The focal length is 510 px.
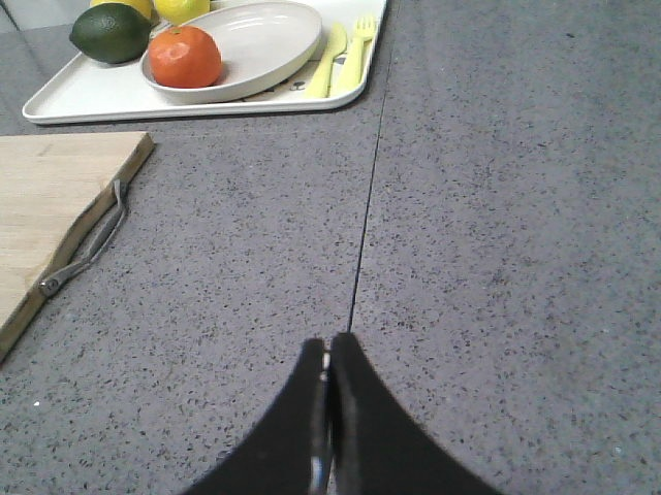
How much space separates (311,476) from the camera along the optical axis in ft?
0.21

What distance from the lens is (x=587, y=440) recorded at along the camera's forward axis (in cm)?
23.3

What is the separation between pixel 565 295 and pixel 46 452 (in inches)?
11.70

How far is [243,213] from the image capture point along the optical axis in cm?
38.8

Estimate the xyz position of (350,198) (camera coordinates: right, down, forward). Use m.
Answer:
(0.017, -0.028, 0.378)

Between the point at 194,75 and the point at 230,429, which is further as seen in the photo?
the point at 194,75

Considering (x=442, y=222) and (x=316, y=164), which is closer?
(x=442, y=222)

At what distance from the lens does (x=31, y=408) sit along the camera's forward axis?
0.977 feet

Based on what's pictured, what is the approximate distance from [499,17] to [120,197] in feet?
1.38

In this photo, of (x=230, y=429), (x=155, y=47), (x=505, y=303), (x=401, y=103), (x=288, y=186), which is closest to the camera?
(x=230, y=429)

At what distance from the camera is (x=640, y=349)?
0.26 m

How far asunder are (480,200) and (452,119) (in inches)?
4.09

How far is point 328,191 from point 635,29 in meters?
0.34

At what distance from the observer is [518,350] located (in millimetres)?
270

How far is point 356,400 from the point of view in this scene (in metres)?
0.08

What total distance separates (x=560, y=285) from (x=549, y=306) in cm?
1.7

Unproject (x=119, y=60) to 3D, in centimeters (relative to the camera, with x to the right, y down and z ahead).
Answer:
(-24.9, -21.0, 61.3)

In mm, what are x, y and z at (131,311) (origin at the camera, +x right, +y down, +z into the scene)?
(-129, 50, 337)

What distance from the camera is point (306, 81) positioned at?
1.675ft

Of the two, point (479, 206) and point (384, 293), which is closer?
point (384, 293)

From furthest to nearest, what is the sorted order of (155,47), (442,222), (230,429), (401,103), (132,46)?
1. (132,46)
2. (155,47)
3. (401,103)
4. (442,222)
5. (230,429)

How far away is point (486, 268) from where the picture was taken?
31.1 centimetres

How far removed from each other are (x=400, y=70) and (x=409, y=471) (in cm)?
47.9
